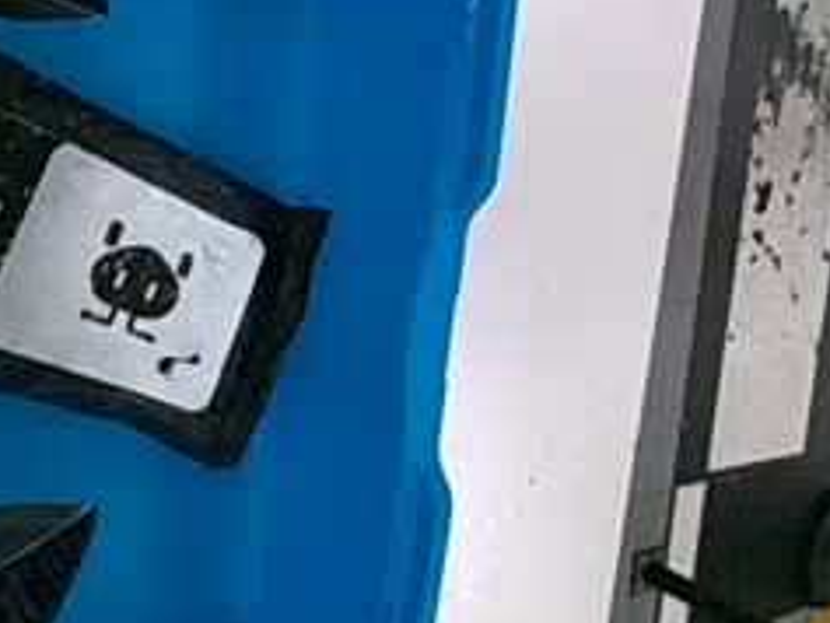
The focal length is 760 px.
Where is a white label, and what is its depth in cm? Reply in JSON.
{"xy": [120, 299], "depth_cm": 20.3}
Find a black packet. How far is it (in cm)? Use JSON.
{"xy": [1, 246], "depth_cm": 18.5}
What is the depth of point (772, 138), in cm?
167.8
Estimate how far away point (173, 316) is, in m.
0.212
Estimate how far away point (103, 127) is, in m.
0.198
